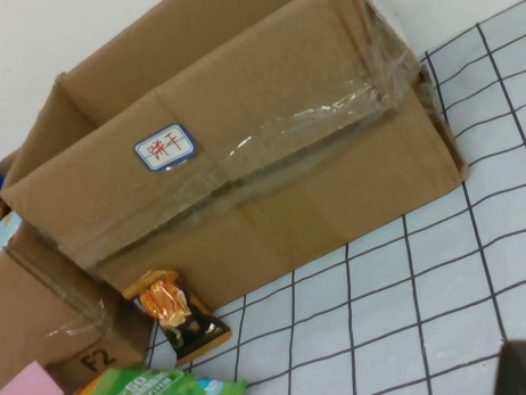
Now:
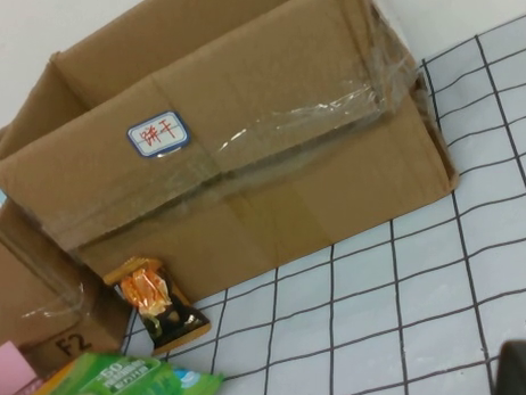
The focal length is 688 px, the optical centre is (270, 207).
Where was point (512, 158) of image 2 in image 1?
[521, 145]
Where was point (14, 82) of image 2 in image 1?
[22, 105]
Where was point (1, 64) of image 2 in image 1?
[9, 88]
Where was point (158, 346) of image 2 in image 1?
[181, 356]
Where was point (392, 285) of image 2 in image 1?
[408, 280]
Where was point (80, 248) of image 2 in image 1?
[97, 265]
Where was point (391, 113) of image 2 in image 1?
[394, 109]
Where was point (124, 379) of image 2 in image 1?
[149, 392]
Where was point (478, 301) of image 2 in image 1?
[496, 291]
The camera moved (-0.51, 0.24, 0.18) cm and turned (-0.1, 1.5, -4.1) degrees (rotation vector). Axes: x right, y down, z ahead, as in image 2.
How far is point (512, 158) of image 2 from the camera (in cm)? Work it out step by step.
In image 1: (521, 145)
Lens distortion: small
Without the rotation = (521, 145) rotated by (0.1, -1.5, 4.1) degrees = (505, 162)
Disparity in x = 505 - 512 = -7 px, too small to triangulate
Depth: about 49.4 cm
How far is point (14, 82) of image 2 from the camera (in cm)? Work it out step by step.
In image 1: (22, 105)
Lens distortion: small
Without the rotation = (22, 105) rotated by (0.1, -1.5, 4.1) degrees = (9, 84)
Disparity in x = 9 - 14 = -5 px, too small to triangulate
Depth: about 67.0 cm
